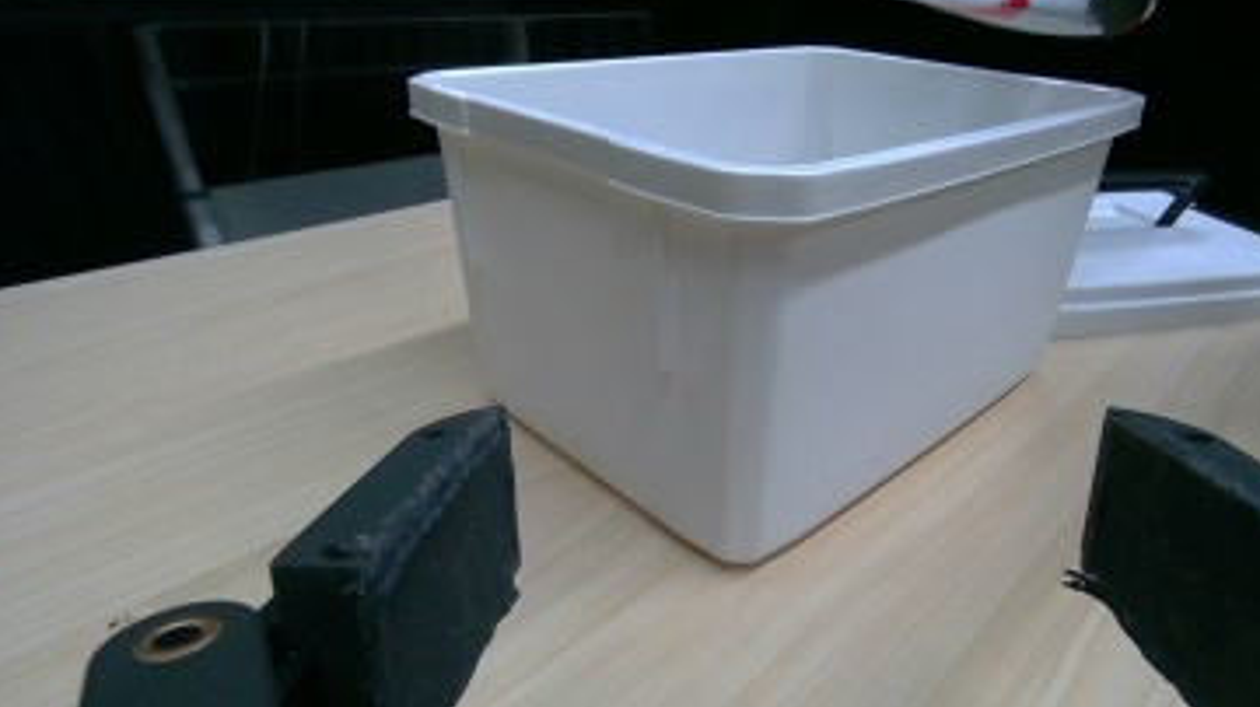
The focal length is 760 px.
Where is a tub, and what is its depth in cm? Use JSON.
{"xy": [761, 295], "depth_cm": 19.7}
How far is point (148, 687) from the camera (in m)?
0.054
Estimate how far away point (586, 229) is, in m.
0.229
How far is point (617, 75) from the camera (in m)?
0.326
